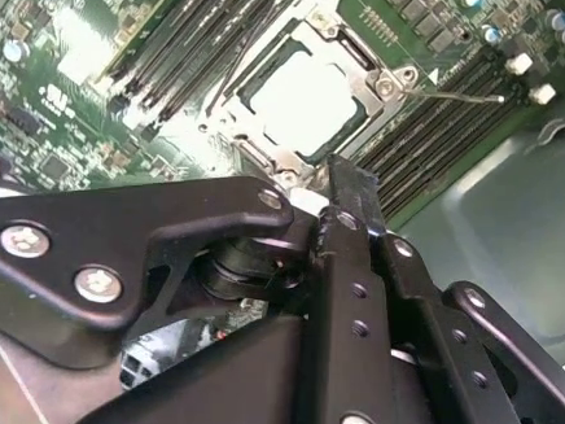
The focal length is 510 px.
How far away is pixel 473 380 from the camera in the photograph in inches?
3.20

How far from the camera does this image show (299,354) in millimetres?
80

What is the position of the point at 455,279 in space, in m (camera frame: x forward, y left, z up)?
(0.233, -0.080, -0.031)

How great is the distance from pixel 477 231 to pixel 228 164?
0.136 m

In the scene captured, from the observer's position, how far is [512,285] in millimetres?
205

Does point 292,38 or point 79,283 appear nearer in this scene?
point 79,283

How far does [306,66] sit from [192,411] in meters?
0.214

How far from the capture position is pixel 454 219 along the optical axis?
0.881ft

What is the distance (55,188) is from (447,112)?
0.221m

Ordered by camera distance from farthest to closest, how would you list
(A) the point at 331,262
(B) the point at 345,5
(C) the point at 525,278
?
(B) the point at 345,5 > (C) the point at 525,278 > (A) the point at 331,262

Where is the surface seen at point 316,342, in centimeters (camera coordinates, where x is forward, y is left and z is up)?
(7.7, -0.5, -2.0)

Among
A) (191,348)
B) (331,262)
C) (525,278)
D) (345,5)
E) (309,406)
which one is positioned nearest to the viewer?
(309,406)

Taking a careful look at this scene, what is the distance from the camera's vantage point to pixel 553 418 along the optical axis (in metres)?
0.093

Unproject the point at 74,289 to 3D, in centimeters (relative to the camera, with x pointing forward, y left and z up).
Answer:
(6.9, 2.8, -1.0)

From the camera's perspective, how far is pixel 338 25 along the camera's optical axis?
0.248m

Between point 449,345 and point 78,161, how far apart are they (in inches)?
9.86

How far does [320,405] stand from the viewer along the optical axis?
0.065 metres

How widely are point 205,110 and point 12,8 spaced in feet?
0.340

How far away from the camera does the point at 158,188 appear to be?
98 mm

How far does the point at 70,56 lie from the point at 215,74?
0.242 feet

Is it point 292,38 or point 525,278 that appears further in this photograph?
point 292,38

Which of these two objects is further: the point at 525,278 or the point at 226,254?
the point at 525,278

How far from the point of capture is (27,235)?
7.4 cm
